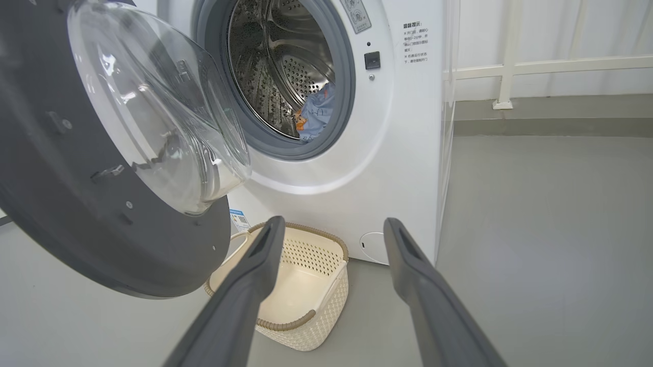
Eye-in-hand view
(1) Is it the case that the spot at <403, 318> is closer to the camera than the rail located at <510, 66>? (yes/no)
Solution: yes
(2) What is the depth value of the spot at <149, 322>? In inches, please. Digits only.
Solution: 24
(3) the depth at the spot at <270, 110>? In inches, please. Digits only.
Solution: 24
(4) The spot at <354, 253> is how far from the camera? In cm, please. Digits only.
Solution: 59
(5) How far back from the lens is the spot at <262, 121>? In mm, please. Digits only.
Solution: 585
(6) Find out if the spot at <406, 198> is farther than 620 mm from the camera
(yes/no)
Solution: no
